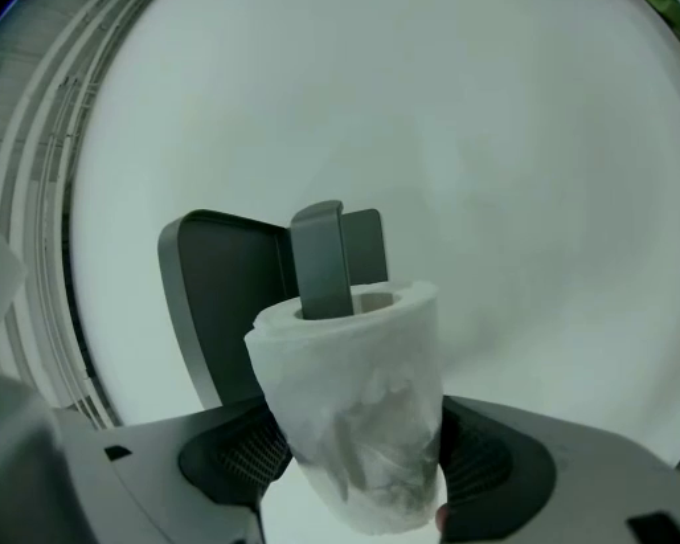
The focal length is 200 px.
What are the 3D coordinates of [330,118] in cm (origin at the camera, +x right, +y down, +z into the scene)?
(-1.0, -13.4, 15.4)

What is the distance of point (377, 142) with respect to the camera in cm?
14.5

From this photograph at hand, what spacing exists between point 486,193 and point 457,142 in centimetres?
4.6

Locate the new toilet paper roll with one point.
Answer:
(353, 388)

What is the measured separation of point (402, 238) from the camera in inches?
5.78

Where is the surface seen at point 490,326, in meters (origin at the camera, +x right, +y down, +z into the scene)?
(0.120, 0.041, 0.130)

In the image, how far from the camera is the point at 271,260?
14.7 cm

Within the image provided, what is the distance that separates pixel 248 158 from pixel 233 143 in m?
0.032

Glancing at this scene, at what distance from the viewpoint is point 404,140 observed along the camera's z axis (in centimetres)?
14.0

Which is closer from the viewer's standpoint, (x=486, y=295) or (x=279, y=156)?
(x=486, y=295)

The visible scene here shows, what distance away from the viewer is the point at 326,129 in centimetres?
15.5

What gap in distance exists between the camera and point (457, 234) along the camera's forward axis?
13.4 centimetres

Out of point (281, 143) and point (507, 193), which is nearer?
point (507, 193)

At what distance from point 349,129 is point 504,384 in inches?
10.20

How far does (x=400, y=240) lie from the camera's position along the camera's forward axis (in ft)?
0.483

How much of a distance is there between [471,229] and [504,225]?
0.091 ft

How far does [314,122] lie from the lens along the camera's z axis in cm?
15.8
